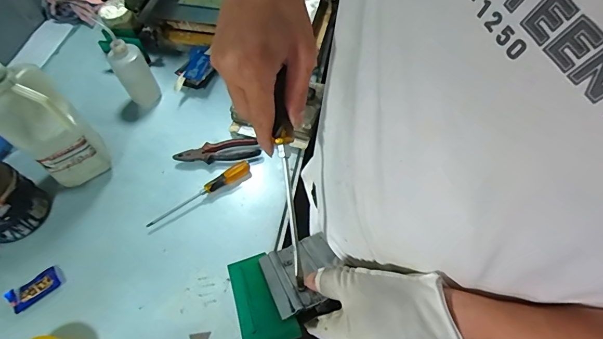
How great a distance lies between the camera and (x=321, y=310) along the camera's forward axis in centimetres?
33.4

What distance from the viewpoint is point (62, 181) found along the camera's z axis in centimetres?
77.8

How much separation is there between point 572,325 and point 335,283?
0.172 meters

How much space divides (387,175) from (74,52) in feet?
3.920

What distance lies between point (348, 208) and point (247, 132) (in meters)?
0.570

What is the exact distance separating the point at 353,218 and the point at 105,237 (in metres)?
0.625

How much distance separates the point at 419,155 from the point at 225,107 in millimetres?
724

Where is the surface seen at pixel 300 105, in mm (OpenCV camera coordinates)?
(-1, -57, 318)

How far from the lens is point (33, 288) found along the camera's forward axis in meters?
0.701

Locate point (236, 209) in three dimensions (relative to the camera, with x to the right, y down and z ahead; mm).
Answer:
(-140, 86, 780)

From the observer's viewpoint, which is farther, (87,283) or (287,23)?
(87,283)

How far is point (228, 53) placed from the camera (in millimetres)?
276

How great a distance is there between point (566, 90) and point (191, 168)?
2.537ft

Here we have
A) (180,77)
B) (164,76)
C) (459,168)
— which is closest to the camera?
(459,168)

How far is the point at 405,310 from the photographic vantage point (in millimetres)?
284

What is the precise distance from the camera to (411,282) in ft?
0.960

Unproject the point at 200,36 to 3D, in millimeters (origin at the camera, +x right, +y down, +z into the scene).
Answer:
(-272, -359, 971)

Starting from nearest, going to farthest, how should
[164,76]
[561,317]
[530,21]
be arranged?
[530,21]
[561,317]
[164,76]

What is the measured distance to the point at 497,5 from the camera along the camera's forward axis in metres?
0.148

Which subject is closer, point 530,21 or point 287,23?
point 530,21

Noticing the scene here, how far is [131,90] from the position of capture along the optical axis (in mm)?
853

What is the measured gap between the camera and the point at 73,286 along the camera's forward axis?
2.295 feet
